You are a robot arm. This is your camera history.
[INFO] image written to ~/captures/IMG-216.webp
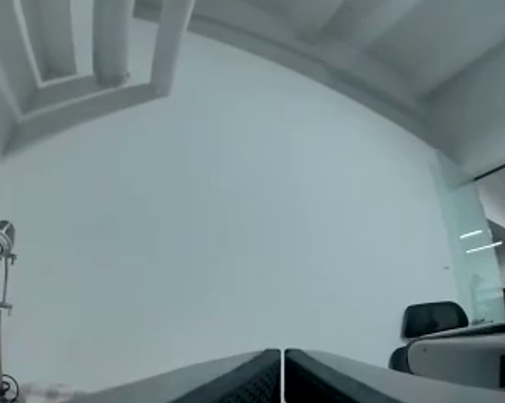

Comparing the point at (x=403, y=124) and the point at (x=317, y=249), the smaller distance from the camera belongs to the point at (x=317, y=249).
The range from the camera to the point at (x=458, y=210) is 70.1 in.
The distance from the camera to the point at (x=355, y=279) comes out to 41.9 in.
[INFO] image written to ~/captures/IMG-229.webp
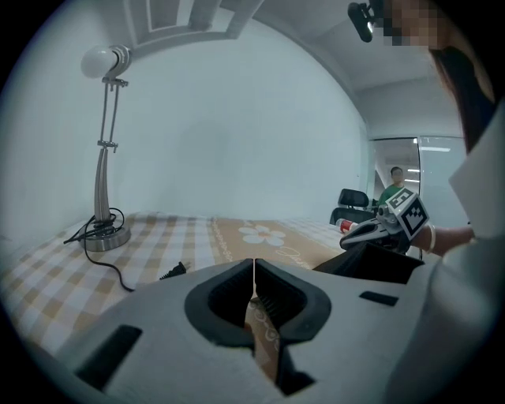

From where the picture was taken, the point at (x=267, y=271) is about 3.3 in away.
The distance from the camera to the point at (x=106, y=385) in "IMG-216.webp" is 22.8 in.
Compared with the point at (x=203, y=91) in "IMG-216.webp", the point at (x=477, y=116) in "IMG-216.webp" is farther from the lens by 40.9 in.
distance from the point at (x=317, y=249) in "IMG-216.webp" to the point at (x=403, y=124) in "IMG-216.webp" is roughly 79.3 in
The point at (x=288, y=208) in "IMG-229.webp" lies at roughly 28.5 in from the camera.
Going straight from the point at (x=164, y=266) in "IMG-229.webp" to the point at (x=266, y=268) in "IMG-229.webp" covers 8.8 in.
